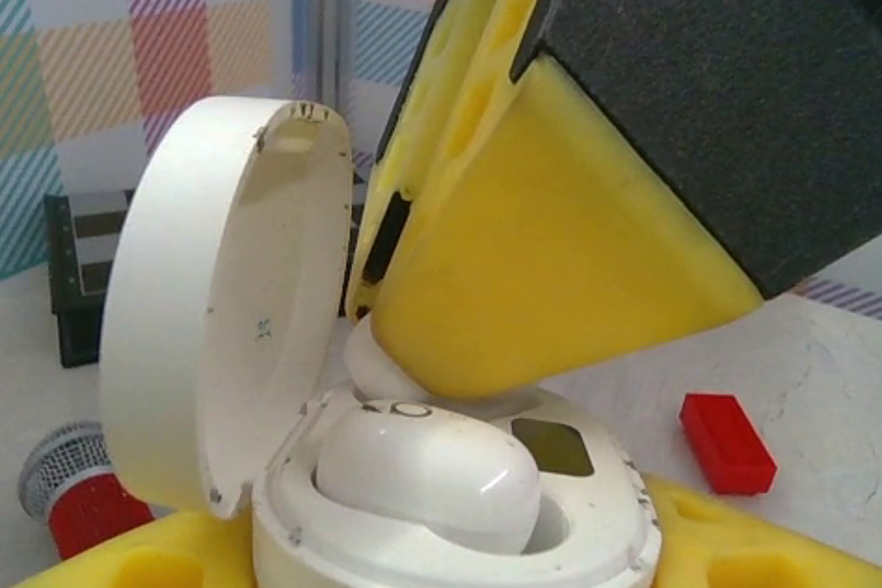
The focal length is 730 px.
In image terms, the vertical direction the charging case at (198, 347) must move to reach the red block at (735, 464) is down.
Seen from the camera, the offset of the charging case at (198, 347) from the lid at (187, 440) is 0.002 m to the right, 0.008 m up and 0.002 m back.
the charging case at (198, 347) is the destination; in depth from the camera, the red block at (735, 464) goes closer
